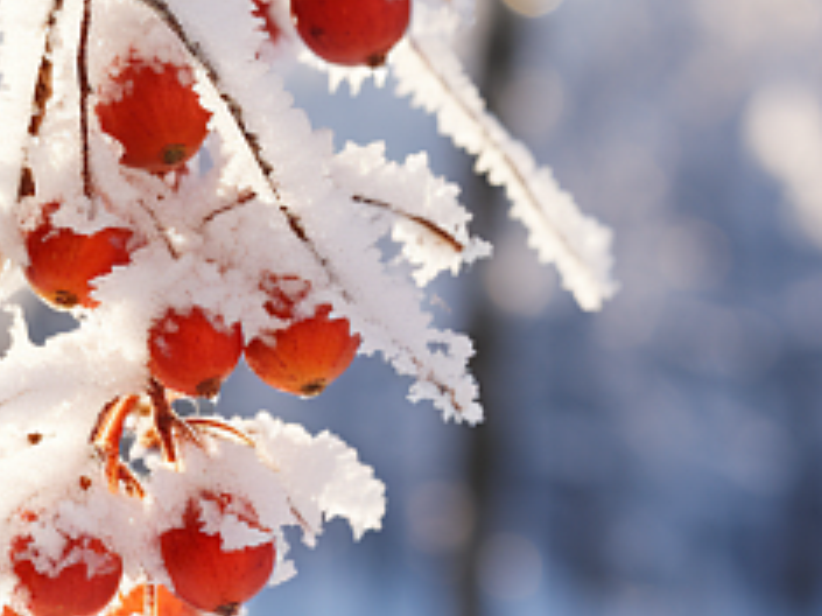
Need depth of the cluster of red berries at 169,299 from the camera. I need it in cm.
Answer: Around 14.8 cm.
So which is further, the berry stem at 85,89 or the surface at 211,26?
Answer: I'd go with the berry stem at 85,89.
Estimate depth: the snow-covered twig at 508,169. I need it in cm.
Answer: Somewhere near 17.0 cm.
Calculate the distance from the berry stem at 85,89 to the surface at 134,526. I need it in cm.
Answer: About 3.8 cm.
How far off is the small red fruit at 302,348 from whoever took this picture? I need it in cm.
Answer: It's about 14.9 cm away.
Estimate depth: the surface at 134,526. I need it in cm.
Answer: Close to 15.4 cm.
